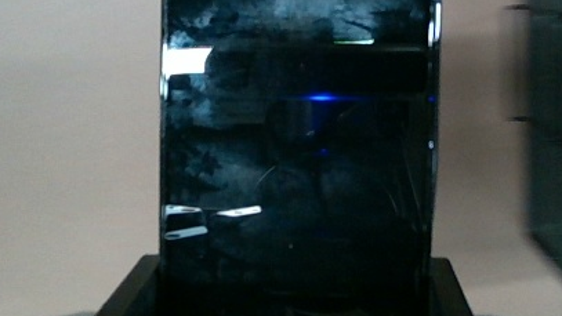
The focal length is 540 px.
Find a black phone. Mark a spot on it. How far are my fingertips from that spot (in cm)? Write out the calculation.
Where the fingertips would meet: at (299, 279), depth ≈ 16.4 cm
Black phone: at (298, 76), depth ≈ 13.3 cm
Ahead = object depth - fingertip depth = 13.3 - 16.4 = -3.1 cm
Right of the fingertips ≈ 0.2 cm
Down from the fingertips ≈ -6.2 cm
Distance = √(ahead² + right² + down²) = √((-3.1)² + 0.2² + (-6.2)²) = 6.9 cm
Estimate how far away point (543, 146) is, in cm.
40.0
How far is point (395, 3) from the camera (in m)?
0.132
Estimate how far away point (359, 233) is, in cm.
13.5
